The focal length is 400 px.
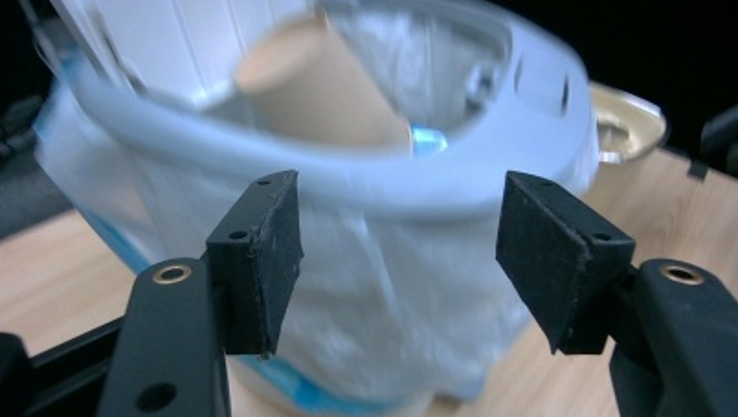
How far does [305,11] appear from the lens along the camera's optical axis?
9.52 inches

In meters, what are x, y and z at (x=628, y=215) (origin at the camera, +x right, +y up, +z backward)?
(0.318, -0.009, -0.481)

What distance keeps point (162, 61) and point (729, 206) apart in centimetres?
64.8

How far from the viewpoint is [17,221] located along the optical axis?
128.8 cm

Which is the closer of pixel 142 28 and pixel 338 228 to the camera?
pixel 338 228

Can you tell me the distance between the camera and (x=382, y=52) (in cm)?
25.2

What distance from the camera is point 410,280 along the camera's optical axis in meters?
0.128

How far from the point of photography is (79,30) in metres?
0.136

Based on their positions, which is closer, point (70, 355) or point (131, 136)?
point (70, 355)

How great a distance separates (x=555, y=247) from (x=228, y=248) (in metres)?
0.066

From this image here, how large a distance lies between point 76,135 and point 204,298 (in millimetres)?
131

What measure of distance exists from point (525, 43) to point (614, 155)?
0.820 ft

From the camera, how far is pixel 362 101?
198mm

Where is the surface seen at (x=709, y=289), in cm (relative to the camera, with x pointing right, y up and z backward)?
(5.7, -1.4, -6.5)

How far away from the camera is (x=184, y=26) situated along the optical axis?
0.169 metres

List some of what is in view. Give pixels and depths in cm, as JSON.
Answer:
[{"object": "white lidded plastic bin", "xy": [369, 269], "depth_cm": 12.5}]

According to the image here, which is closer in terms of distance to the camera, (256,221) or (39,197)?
(256,221)

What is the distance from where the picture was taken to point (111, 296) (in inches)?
14.21
